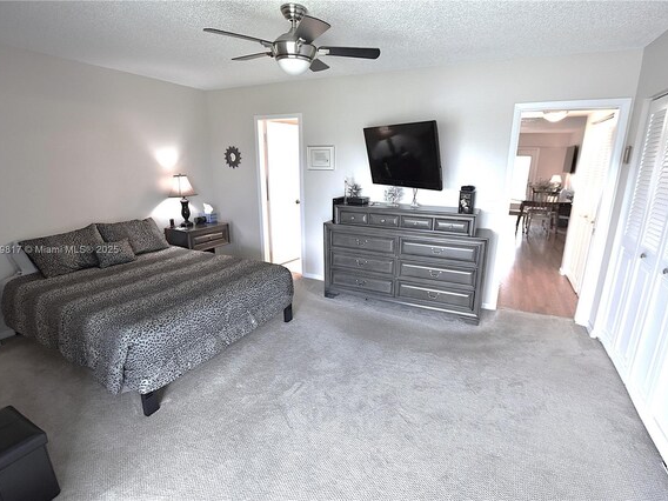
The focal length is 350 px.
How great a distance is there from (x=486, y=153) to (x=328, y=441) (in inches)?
115

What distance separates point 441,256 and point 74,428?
3.00 m

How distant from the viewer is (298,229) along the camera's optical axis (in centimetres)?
564

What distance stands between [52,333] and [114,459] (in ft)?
3.76

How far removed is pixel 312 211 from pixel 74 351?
2830 mm

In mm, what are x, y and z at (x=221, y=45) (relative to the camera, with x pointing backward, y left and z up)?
(-2905, 920, 1689)

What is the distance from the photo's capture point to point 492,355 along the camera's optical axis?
9.23 feet

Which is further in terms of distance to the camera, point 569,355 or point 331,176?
point 331,176

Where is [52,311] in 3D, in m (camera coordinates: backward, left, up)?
(-2.50, 1.96, -0.42)

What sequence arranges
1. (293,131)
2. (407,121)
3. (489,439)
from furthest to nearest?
(293,131), (407,121), (489,439)

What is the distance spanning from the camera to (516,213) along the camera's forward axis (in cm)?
877

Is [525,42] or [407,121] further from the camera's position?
[407,121]

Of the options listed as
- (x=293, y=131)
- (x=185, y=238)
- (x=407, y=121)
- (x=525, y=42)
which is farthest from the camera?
(x=293, y=131)

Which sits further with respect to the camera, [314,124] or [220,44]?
[314,124]

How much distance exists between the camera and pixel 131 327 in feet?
6.97

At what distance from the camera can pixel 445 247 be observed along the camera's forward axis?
328 cm

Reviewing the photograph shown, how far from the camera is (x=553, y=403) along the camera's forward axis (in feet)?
7.40

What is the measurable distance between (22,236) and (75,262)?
1.75 ft

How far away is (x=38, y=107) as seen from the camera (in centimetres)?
322

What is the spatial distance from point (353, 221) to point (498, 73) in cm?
196

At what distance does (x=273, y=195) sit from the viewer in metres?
5.03

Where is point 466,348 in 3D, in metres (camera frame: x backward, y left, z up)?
(-2.93, -1.13, -0.83)

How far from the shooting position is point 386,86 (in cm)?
369
